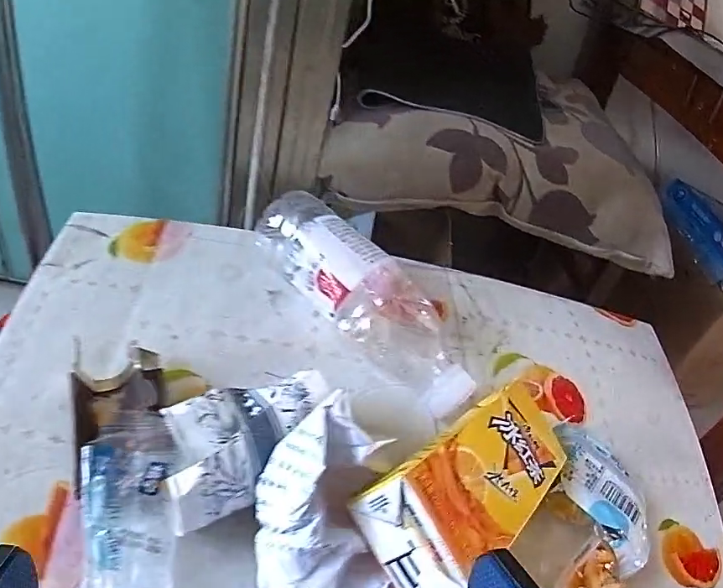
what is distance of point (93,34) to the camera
It's 21.3 inches away.
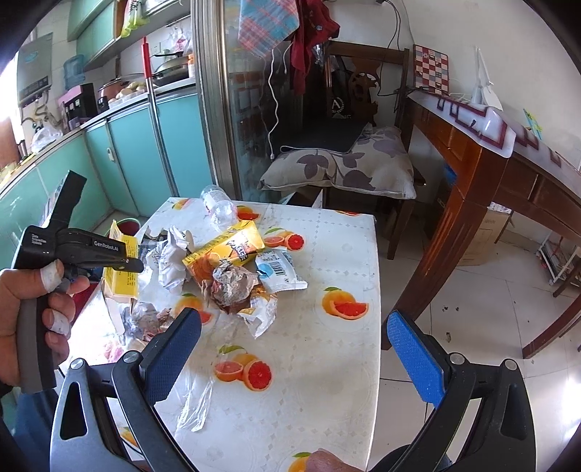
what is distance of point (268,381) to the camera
It's 9.6 inches away.
